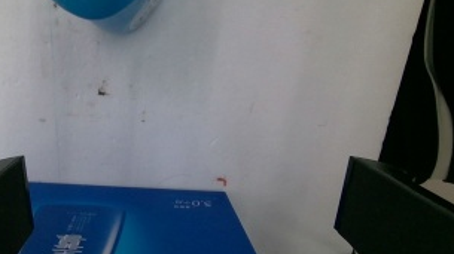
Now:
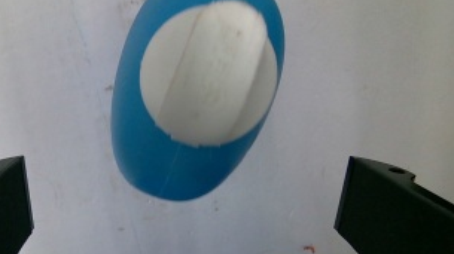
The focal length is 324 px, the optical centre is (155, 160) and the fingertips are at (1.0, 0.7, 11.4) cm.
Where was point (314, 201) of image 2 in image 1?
[237, 134]
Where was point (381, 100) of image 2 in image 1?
[320, 49]
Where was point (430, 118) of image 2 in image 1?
[357, 78]
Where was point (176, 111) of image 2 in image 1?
out of view
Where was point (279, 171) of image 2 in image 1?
[211, 96]
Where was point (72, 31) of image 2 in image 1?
out of view
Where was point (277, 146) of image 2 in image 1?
[215, 69]
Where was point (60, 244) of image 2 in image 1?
out of view
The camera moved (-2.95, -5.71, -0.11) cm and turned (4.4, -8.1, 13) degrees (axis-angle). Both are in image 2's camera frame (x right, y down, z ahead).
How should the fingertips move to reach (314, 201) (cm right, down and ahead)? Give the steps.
Same point in image 1: (237, 134)
Lens distortion: small
Corrected for the turn = (237, 134) rotated by (-4.4, 8.1, -13) degrees = (281, 134)
Disparity in y = 134 - 201 = -67 px
Pixels from centre = 134 - 160 = -26 px
Depth = (focal length * move down - pixels from centre * move ahead) / disparity = (324 * (-5.71) - (-26) * (-0.11)) / (-67) = (-1850.04 - 2.86) / (-67) = -1852.9 / (-67) = 27.7 cm
Right of the camera ≈ 13.7 cm
Down from the camera ≈ 3.5 cm
From the fingertips = (right, down, depth) - fingertips = (13.7, 3.5, 27.7) - (1.0, 0.7, 11.4) = (12.7, 2.8, 16.3) cm
Between the fingers? no
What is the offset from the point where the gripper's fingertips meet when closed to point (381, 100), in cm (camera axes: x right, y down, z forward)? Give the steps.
Same point in image 1: (320, 49)
Lens distortion: small
Corrected for the turn = (320, 49) rotated by (-4.4, 8.1, -13) degrees = (347, 27)
Disparity in y = 27 - 100 = -73 px
Pixels from centre = 27 - 160 = -133 px
Depth = (focal length * move down - pixels from centre * move ahead) / disparity = (324 * (-5.71) - (-133) * (-0.11)) / (-73) = (-1850.04 - 14.63) / (-73) = -1864.67 / (-73) = 25.5 cm
Right of the camera ≈ 18.0 cm
Down from the camera ≈ -4.8 cm
From the fingertips = (right, down, depth) - fingertips = (18.0, -4.8, 25.5) - (1.0, 0.7, 11.4) = (17.0, -5.5, 14.1) cm
Between the fingers? no
